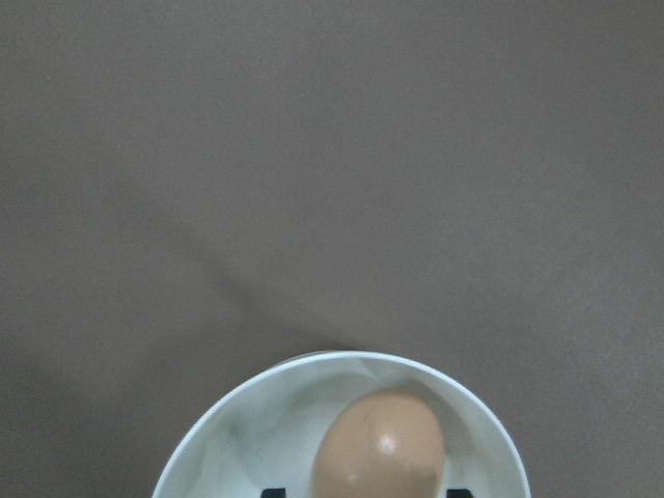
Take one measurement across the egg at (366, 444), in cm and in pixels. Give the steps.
True size ≈ 4.1 cm
Endpoints: (322, 444), (443, 444)
Size in the image = 443 - 322 = 121 px
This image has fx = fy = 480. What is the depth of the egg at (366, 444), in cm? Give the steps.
Depth = focal length * true size / size in the image = 480 * 4.1 / 121 = 16.3 cm
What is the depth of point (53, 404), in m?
0.177
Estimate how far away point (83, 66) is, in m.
0.172
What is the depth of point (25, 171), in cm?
17.1
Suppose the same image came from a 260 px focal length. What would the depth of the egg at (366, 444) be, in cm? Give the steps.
Depth = focal length * true size / size in the image = 260 * 4.1 / 121 = 8.8 cm
